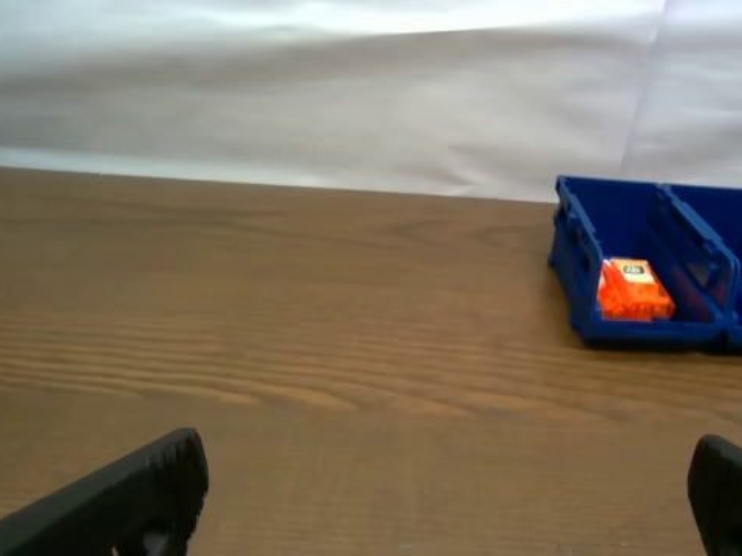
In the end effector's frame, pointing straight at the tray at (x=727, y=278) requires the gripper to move down.
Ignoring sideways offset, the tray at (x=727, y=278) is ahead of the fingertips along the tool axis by 257 millimeters.
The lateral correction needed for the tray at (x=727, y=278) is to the right.
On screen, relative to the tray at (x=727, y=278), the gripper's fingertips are lower.
